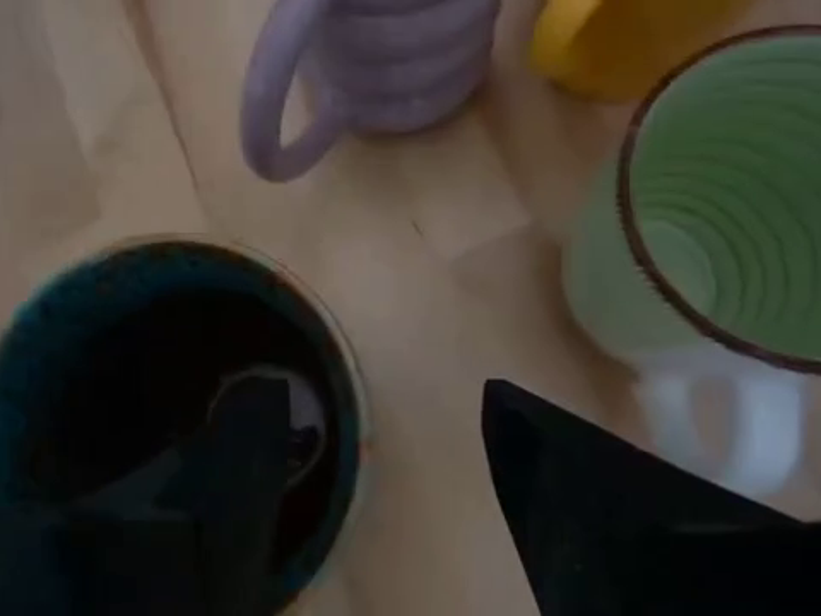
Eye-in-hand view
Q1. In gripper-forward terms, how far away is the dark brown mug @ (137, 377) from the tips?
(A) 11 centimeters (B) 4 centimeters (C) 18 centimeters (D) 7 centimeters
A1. D

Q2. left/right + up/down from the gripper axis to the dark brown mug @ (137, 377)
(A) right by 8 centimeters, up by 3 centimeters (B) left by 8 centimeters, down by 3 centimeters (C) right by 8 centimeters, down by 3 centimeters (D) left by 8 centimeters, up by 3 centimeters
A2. B

